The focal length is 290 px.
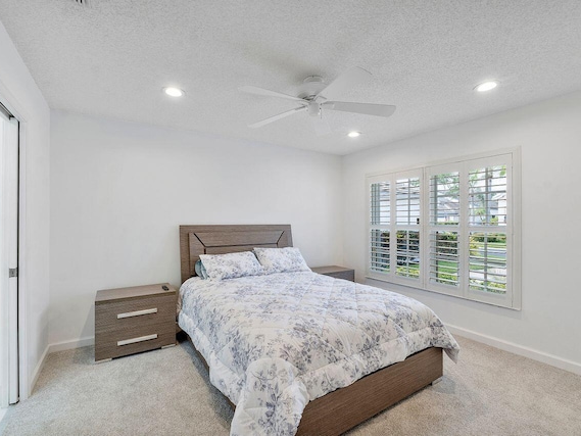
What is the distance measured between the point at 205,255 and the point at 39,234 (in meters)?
1.56

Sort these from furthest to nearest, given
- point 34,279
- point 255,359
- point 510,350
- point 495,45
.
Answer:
point 510,350 > point 34,279 > point 495,45 > point 255,359

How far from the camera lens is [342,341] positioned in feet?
6.10

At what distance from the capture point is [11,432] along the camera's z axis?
1813mm

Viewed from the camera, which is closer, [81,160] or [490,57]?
[490,57]

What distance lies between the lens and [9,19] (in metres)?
1.68

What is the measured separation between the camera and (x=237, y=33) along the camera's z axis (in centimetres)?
180

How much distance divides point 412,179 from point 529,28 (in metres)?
2.27

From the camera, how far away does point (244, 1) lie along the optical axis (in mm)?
1552

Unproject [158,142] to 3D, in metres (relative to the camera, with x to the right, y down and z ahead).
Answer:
(-1.60, -0.92, 3.52)

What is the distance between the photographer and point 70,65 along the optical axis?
2.17m

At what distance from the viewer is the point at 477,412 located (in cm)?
203

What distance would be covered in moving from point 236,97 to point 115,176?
1700 mm

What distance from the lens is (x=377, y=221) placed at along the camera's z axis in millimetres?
4459

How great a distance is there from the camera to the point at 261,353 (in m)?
1.64

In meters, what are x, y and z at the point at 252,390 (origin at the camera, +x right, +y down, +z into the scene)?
(-0.20, 0.92, 1.55)

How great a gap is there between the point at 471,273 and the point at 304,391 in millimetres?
2604

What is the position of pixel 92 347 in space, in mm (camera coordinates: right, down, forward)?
(-2084, 1364, 3042)

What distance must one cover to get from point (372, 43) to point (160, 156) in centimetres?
269

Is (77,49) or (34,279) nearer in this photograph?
(77,49)

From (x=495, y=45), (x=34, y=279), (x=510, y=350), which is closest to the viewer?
(x=495, y=45)

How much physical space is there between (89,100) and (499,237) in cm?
433

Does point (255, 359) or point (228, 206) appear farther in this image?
point (228, 206)
